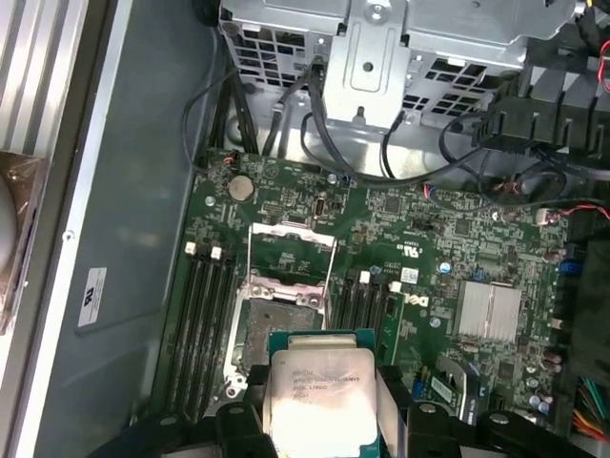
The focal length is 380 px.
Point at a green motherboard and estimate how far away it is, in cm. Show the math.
Location: (448, 283)
Edge pixels: (174, 277), (547, 344)
Size in pixels = √((547 - 174)² + (344 - 277)²) = 379 px
Real size ≈ 30.1 cm
Distance = focal length × real size / size in pixels = 380 × 30.1 / 379 = 30.2 cm
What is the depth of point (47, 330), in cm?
15.5
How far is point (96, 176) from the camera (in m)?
0.17
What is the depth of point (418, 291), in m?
0.30
